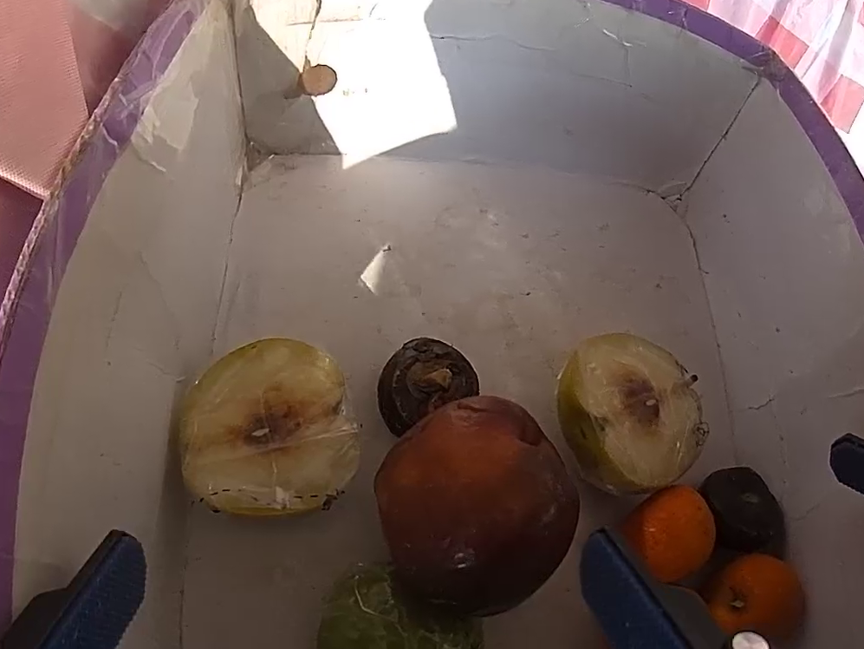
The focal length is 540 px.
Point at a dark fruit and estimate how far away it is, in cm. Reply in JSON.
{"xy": [426, 374], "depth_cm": 19.2}
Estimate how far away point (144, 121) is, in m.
0.13
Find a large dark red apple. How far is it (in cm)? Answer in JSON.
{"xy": [475, 491], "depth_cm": 13.7}
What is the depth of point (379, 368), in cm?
21.6
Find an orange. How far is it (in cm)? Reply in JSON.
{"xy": [667, 530], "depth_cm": 16.1}
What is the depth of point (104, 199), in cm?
11.9
